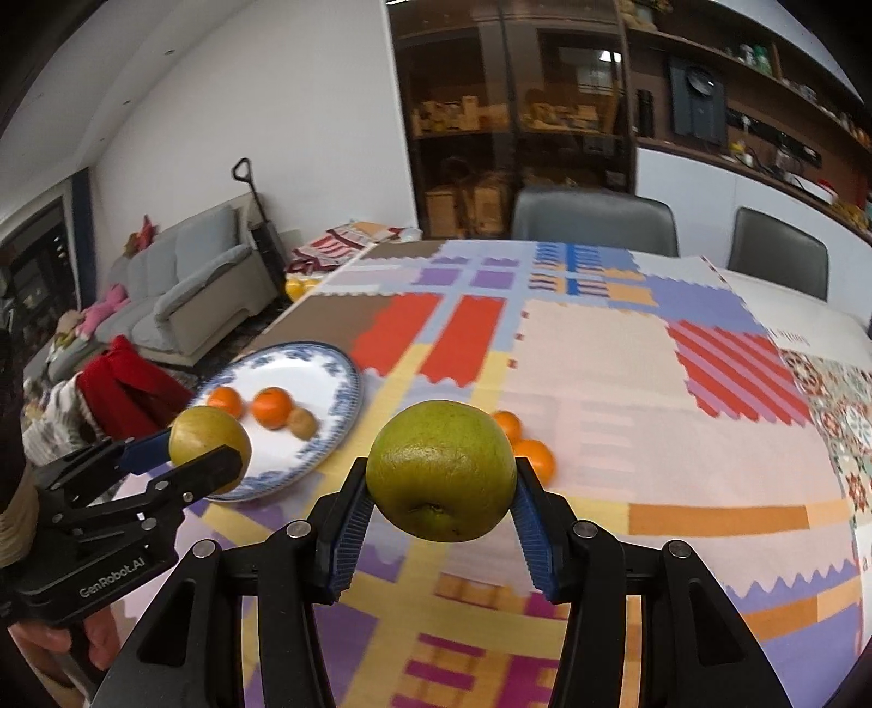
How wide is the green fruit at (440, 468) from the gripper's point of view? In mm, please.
44 mm

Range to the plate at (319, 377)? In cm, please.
33.3 cm

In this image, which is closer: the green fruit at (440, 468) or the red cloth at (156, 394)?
the green fruit

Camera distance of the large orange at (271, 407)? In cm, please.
26.9 cm

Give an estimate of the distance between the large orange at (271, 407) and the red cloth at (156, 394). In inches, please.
13.4 in

